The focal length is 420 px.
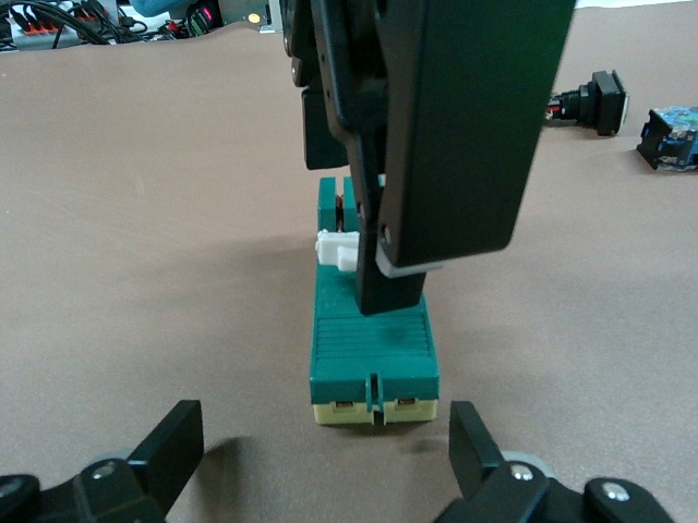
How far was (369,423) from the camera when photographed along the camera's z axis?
15.6 centimetres

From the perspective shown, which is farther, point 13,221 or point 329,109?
point 13,221

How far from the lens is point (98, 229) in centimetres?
26.3

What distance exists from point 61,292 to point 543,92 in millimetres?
239

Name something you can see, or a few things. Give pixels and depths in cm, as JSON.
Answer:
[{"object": "handle", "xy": [335, 248], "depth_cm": 15.5}, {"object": "switch", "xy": [374, 348], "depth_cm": 14.6}]

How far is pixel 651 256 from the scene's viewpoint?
217mm

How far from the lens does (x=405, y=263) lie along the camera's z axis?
0.352ft

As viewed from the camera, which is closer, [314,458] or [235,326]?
[314,458]

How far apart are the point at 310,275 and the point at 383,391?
0.093m

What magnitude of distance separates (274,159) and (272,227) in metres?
0.090

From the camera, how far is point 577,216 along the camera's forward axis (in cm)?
24.8

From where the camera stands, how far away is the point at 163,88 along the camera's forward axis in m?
0.466

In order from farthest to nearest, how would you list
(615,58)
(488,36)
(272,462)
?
(615,58)
(272,462)
(488,36)

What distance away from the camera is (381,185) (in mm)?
118

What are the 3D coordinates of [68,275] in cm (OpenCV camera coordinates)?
(-15.6, 0.5, 23.0)

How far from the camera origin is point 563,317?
0.190 meters

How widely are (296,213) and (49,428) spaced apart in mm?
163

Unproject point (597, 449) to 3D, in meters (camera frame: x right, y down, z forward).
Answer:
(0.084, 0.063, 0.144)
